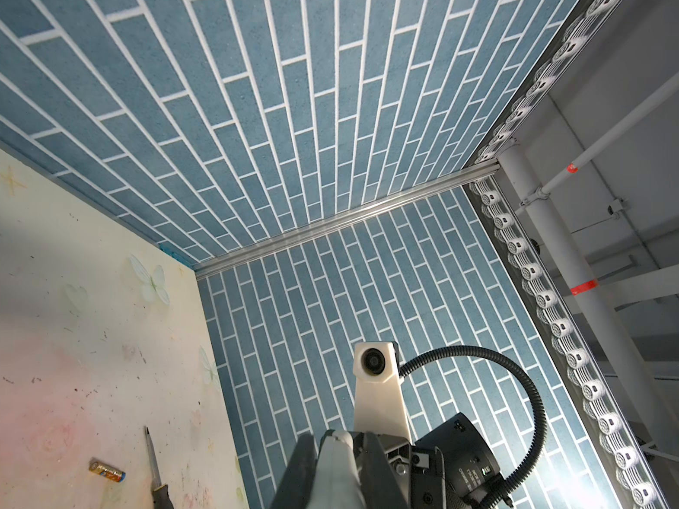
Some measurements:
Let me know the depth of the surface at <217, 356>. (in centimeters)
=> 77.6 cm
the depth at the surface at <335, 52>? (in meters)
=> 0.426 m
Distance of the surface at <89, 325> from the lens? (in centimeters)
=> 36.3 cm
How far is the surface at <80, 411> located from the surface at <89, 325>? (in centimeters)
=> 10.1 cm
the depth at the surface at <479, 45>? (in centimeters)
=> 50.6 cm
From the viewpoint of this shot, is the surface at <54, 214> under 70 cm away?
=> yes
